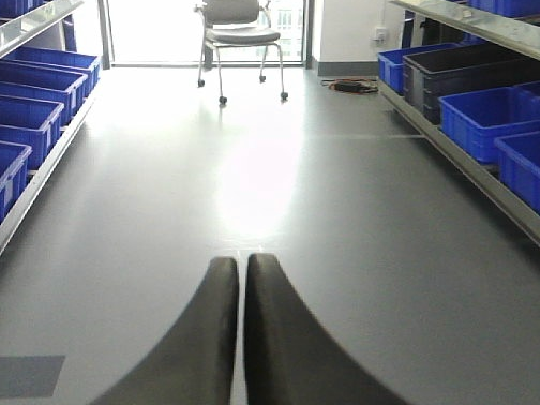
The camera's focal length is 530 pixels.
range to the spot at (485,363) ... 146 cm
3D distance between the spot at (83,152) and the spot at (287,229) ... 128 cm
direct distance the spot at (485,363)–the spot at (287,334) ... 153 cm
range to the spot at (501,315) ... 163 cm
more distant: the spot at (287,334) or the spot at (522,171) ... the spot at (522,171)
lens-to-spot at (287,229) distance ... 203 cm
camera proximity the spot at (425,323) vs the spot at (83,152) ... the spot at (425,323)
